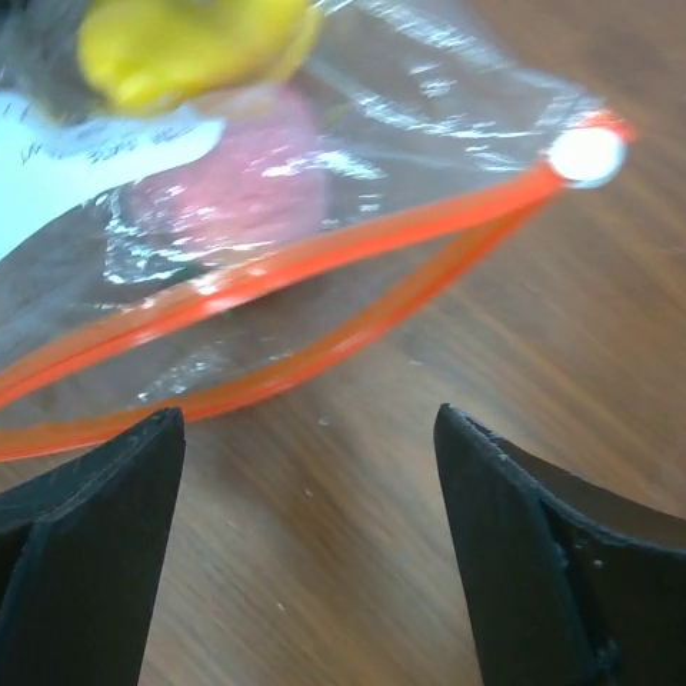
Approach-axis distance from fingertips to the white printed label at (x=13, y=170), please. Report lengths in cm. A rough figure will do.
7
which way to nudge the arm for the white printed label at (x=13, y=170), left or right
left
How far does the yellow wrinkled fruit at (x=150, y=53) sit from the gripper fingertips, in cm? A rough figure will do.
15
